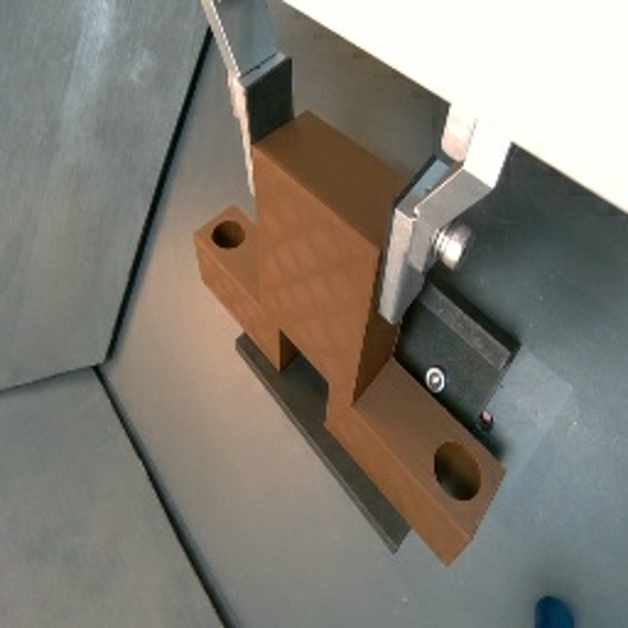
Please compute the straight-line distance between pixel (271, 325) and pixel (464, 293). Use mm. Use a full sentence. Going straight from pixel (271, 325) to pixel (464, 293) covers 97 mm.
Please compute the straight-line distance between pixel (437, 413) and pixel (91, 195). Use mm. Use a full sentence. Going straight from pixel (437, 413) to pixel (91, 195) covers 293 mm.
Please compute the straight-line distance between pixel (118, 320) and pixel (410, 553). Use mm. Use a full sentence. Going straight from pixel (118, 320) to pixel (410, 553) covers 295 mm.
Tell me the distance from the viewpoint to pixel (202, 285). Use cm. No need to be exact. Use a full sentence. From the viewpoint of this photo, pixel (202, 285) is 29 cm away.
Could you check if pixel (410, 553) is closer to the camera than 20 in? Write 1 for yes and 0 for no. 1
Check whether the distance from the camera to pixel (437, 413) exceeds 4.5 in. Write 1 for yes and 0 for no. 1
